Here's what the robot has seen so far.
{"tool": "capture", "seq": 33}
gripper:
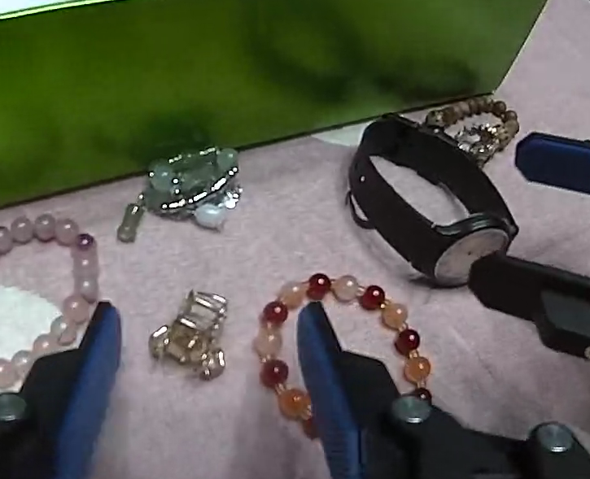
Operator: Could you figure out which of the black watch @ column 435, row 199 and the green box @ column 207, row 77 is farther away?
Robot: The black watch
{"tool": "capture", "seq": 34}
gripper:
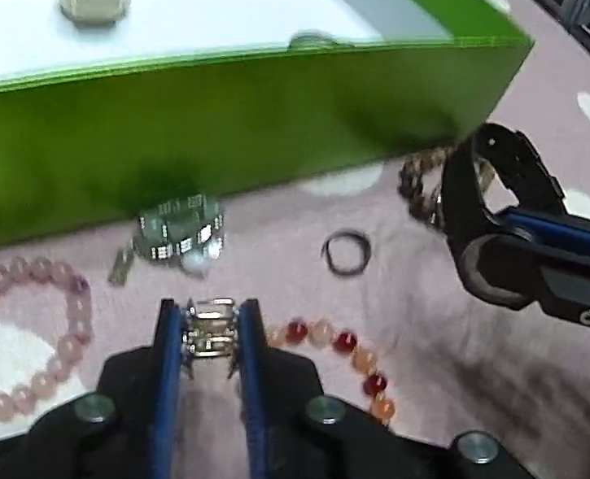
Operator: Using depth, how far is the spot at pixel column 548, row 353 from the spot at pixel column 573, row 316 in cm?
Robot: 10 centimeters
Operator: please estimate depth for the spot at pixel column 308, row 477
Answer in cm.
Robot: 7 centimeters
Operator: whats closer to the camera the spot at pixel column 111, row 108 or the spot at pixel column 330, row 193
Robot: The spot at pixel column 111, row 108
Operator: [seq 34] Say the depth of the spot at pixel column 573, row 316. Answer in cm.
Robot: 13 centimeters
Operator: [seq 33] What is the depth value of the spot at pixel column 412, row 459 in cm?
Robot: 7 centimeters
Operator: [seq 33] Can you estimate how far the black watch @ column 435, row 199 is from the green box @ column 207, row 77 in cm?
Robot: 11 centimeters
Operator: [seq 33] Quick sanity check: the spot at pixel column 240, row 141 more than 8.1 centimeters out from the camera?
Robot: Yes
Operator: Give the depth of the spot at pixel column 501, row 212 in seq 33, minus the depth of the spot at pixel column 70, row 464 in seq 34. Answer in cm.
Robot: 11 centimeters
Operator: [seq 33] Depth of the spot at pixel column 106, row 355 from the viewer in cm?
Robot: 11 centimeters
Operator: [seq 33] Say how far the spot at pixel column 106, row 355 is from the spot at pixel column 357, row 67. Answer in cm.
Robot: 14 centimeters
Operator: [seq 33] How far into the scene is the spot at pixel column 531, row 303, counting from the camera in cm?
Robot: 12 centimeters
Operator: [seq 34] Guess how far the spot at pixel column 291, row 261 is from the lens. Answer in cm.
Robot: 20 centimeters
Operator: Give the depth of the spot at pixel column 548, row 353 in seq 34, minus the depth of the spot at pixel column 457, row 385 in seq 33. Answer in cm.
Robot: 5 centimeters
